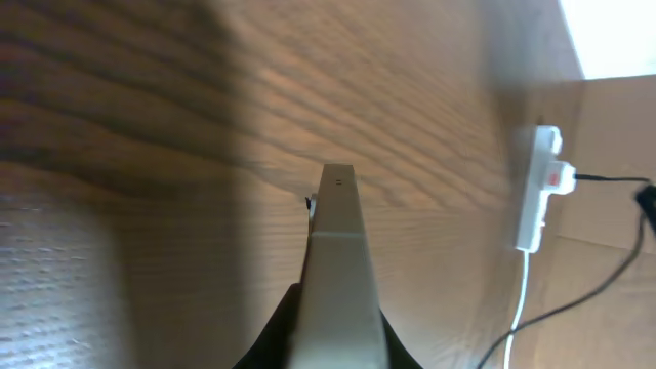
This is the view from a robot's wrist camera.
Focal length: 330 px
Input: Which is the more distant of the surface at (599, 177) and the surface at (139, 314)?
Output: The surface at (599, 177)
Input: please estimate depth for the surface at (425, 194)
Answer in meters.
Output: 0.284 m
Input: Can you see whether the surface at (556, 166) or the surface at (622, 171) is farther from the camera?
Output: The surface at (622, 171)
